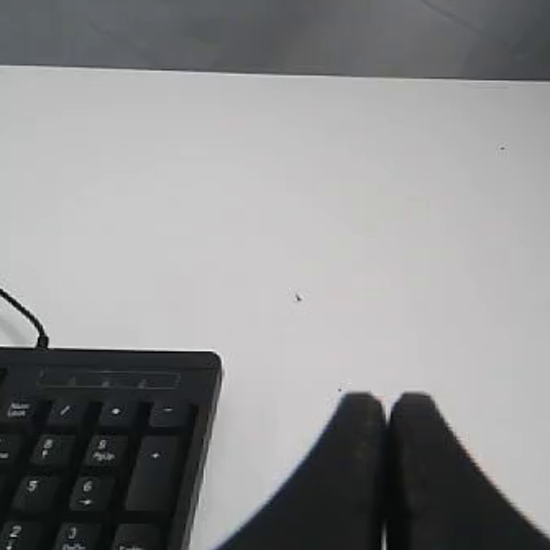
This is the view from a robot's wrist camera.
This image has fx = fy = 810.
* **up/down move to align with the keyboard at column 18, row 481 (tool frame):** 10.2 cm down
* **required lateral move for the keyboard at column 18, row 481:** left
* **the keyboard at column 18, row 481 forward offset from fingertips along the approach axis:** 15.0 cm
